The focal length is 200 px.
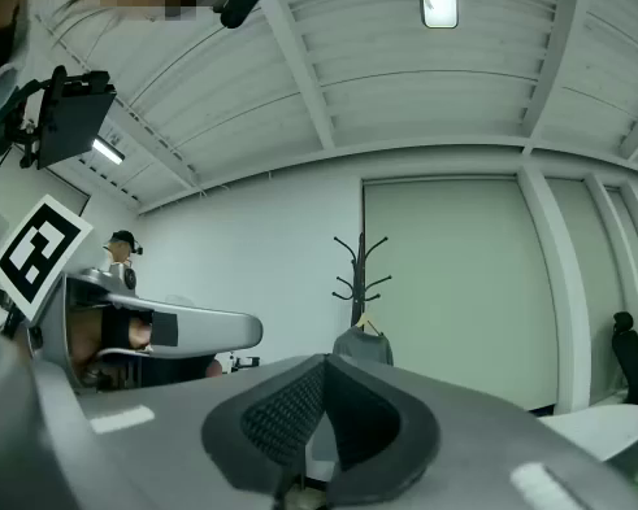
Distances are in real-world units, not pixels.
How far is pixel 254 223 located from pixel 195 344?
2015mm

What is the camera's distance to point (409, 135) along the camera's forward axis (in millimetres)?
1461

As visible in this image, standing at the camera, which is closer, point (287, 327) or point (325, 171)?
point (287, 327)

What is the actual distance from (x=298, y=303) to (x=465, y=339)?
1.260 metres

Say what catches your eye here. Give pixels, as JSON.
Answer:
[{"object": "light hanger", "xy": [365, 319]}]

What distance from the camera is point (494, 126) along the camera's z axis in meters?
1.233

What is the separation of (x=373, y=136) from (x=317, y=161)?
0.647 metres

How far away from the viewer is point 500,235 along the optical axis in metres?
1.234

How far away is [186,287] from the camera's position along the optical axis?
2061 mm

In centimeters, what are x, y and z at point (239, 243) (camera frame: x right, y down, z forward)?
(-81.6, -12.1, 196.3)

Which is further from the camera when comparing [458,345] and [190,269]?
[190,269]

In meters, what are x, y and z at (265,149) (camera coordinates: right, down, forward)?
(-0.600, -1.161, 2.009)

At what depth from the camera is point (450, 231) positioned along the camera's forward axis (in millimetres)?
1409

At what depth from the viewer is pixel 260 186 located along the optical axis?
216.8cm

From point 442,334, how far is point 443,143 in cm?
159.3

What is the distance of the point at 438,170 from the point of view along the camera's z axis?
157.0 cm

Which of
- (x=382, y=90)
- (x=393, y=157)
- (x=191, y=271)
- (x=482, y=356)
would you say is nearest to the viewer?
(x=482, y=356)

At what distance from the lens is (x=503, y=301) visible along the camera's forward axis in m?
1.070
